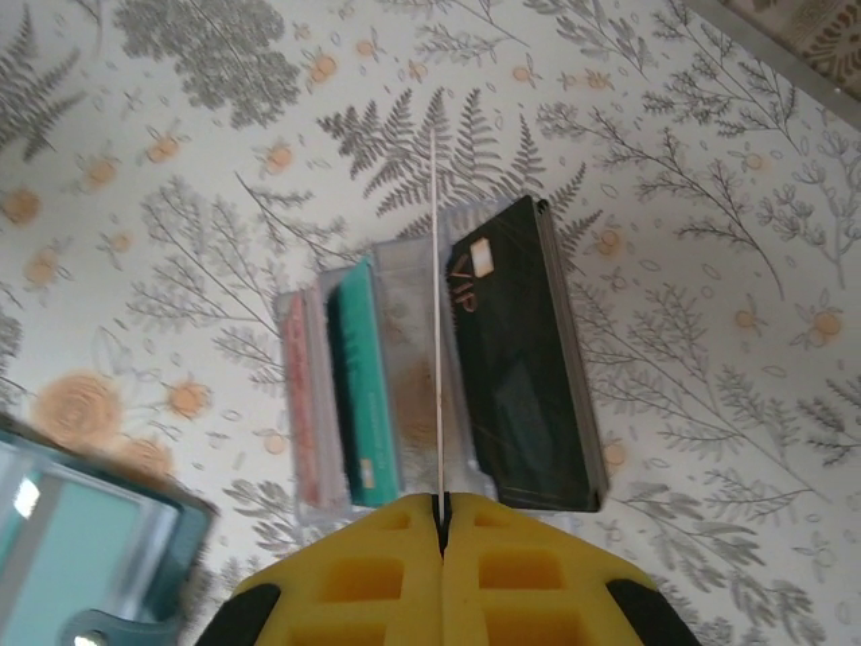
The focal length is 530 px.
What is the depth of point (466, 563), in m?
0.07
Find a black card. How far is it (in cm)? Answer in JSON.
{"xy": [518, 364], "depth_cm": 15.3}
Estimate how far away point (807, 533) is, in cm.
24.5
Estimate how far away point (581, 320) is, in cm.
26.4
